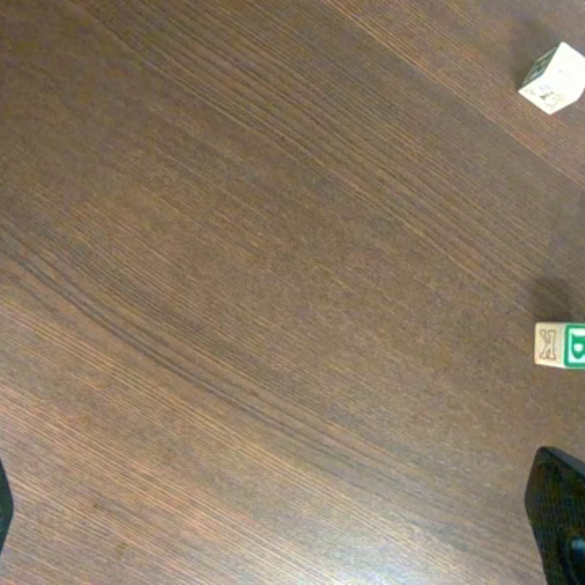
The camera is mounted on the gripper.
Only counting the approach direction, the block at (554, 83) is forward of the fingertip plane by 0.31 metres.
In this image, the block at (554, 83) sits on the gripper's right.
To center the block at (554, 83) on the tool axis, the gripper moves 0.19 metres right and 0.04 metres up.
